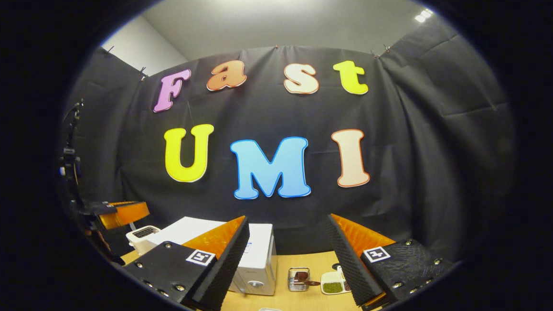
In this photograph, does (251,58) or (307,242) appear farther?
(251,58)

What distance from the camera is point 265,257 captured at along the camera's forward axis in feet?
1.08

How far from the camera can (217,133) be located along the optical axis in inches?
26.78

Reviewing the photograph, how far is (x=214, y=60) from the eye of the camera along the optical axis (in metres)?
0.71

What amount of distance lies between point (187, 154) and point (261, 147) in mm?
377

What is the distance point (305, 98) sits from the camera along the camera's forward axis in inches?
27.76

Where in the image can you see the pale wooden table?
[307,304]

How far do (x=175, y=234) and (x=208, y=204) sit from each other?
27.4cm

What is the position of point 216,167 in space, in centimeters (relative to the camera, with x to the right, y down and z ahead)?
(-28.0, 6.3, 67.2)

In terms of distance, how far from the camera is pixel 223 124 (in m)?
0.69

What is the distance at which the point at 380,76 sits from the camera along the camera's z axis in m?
0.67

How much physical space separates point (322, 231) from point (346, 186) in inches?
10.97

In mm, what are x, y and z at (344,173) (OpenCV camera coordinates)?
(315, 97, 659)

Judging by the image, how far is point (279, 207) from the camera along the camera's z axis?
658 mm

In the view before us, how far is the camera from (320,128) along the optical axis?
68.9cm

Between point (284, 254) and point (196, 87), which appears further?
point (196, 87)

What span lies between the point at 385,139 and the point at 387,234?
0.60 metres

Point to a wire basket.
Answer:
(299, 280)
